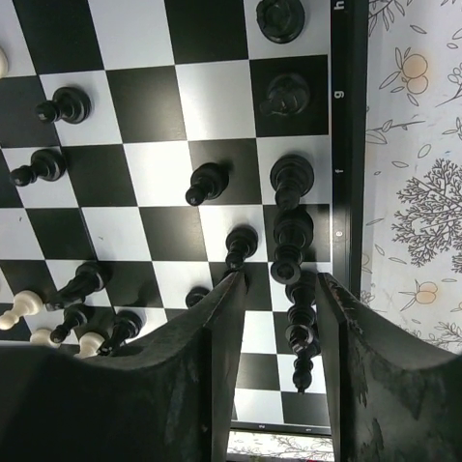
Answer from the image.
**Question:** Order the black pawn at (x=71, y=104) and the white pawn at (x=28, y=303) by distance to the camera: which is closest?
**Answer:** Should be the black pawn.

**Question:** How wide should I open the fingers to get around the black pawn at (x=71, y=104)?
**Answer:** I'd put it at 1.5 centimetres.

**Question:** Give an estimate of the overall length of the black pawn at (x=71, y=104).
**Answer:** 2.1 centimetres end to end.

